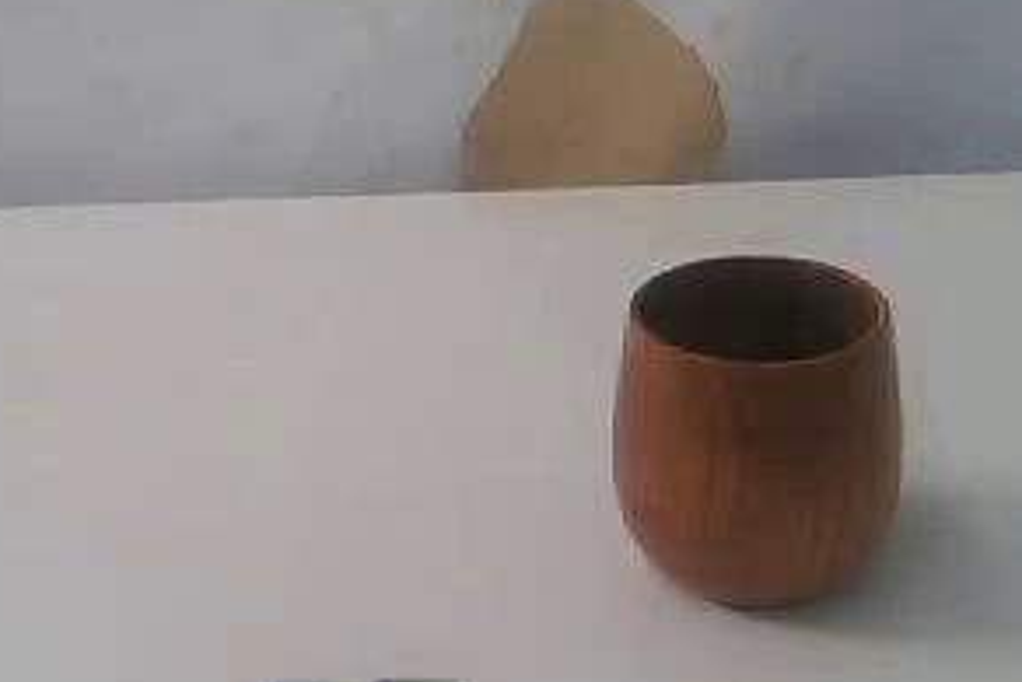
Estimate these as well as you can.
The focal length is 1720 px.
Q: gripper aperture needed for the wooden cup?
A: approximately 7.0 centimetres
